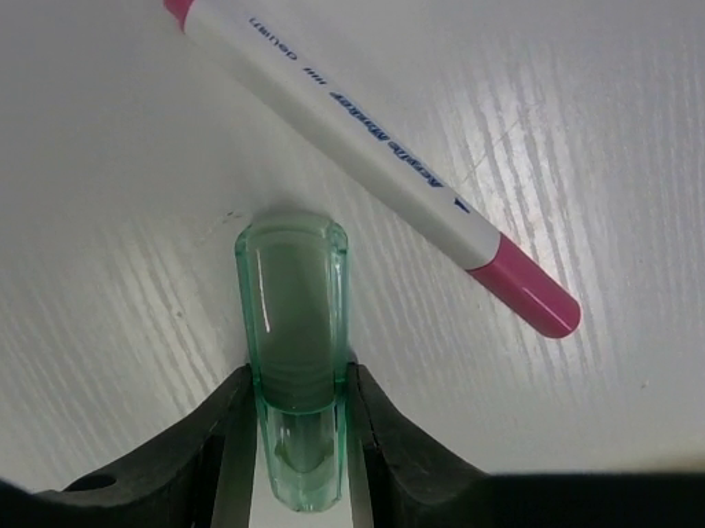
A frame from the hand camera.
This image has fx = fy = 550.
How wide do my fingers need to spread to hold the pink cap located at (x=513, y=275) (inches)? About 0.5 inches.
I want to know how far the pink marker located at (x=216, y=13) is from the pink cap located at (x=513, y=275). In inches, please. About 3.6 inches.
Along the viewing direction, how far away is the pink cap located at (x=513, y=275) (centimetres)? About 13.4 centimetres.
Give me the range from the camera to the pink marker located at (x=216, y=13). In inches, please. About 4.5 inches.
